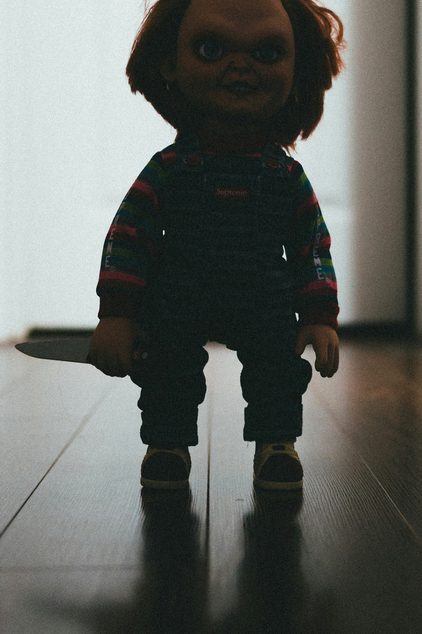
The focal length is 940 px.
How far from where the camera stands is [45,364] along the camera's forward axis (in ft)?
5.69

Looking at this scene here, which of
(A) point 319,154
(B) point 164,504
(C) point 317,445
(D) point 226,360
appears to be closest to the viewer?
(B) point 164,504

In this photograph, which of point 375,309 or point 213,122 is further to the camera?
point 375,309

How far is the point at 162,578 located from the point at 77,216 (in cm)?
159

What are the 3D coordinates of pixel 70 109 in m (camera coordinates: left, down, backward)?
(0.32, -0.47, -2.10)

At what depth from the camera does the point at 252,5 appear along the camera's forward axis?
2.70 ft

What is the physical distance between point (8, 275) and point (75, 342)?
4.16 feet

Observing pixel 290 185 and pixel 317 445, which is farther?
pixel 317 445

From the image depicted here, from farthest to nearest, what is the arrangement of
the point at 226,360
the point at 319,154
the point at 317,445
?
the point at 319,154 > the point at 226,360 > the point at 317,445

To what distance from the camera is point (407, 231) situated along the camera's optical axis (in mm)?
2226

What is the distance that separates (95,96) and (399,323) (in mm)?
880

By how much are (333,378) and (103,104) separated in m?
0.91

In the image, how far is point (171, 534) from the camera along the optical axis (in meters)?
0.70

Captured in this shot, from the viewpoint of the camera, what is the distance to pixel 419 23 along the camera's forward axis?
7.03ft

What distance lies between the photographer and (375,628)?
53cm

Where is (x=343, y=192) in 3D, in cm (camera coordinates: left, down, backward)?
(-31, -29, -218)

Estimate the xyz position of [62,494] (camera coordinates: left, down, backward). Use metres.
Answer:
(0.13, 0.15, -0.82)

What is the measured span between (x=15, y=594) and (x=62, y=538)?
0.37 feet

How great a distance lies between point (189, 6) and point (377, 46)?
143cm

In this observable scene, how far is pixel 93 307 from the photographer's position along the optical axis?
212cm

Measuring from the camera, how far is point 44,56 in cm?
209

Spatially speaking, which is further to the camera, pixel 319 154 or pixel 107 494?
pixel 319 154

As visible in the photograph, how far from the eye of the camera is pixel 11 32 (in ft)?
6.78
